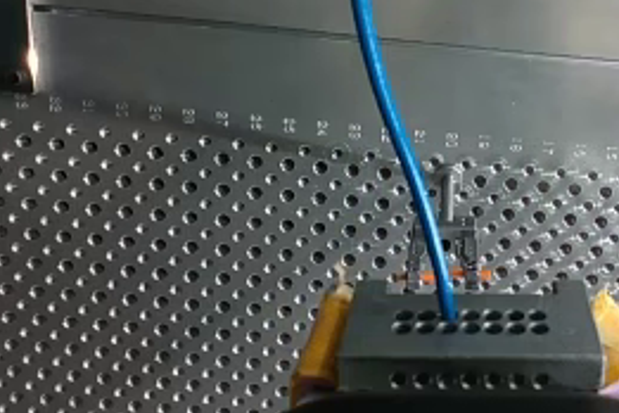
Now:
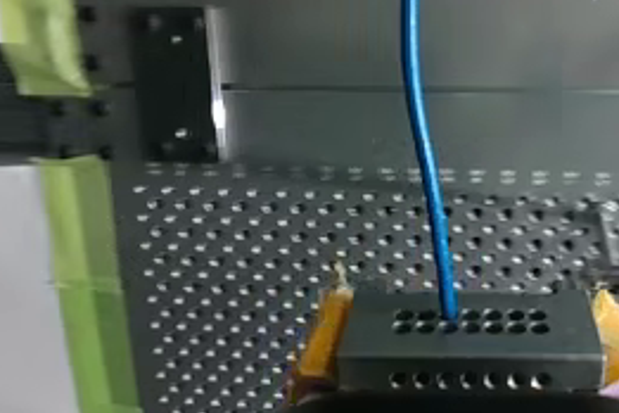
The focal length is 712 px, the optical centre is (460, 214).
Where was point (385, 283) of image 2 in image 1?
[222, 238]
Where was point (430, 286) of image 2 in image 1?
[268, 242]
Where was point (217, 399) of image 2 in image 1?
[24, 358]
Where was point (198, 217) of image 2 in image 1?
[6, 153]
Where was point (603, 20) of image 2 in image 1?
out of view
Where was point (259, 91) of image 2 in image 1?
[76, 15]
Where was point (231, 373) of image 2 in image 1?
[41, 329]
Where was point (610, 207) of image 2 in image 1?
[458, 169]
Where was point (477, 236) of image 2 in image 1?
[322, 191]
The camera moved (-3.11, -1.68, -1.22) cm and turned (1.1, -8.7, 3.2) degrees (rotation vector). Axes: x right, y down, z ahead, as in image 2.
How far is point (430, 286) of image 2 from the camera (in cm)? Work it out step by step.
In image 1: (268, 242)
Lens distortion: small
With the camera's turn undone = (268, 242) rotated by (-1.1, 8.7, -3.2) degrees = (382, 262)
Parallax in x = 382 − 430 = -48 px
Pixels from centre = 382 − 460 = -78 px
Depth = (focal length × move right − pixels from centre × move ahead) / parallax = (712 × (-3.11) − (-78) × (-1.22)) / (-48) = (-2214.32 − 95.16) / (-48) = -2309.48 / (-48) = 48.1 cm
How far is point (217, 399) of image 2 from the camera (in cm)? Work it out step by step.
In image 1: (24, 358)
Lens distortion: small
With the camera's turn undone = (24, 358) rotated by (-1.1, 8.7, -3.2) degrees = (168, 381)
Parallax in x = 168 − 217 = -49 px
Pixels from centre = 168 − 460 = -292 px
Depth = (focal length × move right − pixels from centre × move ahead) / parallax = (712 × (-3.11) − (-292) × (-1.22)) / (-49) = (-2214.32 − 356.24) / (-49) = -2570.56 / (-49) = 52.5 cm
